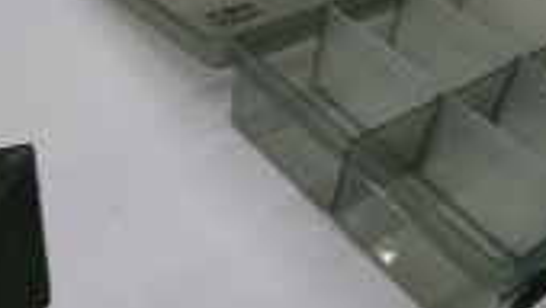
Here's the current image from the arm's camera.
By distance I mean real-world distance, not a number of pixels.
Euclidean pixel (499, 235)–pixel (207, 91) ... 13.3 cm.
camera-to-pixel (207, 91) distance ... 29.9 cm.
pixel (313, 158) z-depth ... 25.0 cm.
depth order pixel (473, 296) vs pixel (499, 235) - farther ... Pixel (499, 235).
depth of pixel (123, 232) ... 23.9 cm.
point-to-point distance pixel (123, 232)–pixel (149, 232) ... 0.9 cm.
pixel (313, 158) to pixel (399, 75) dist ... 4.9 cm.
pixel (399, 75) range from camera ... 26.6 cm.
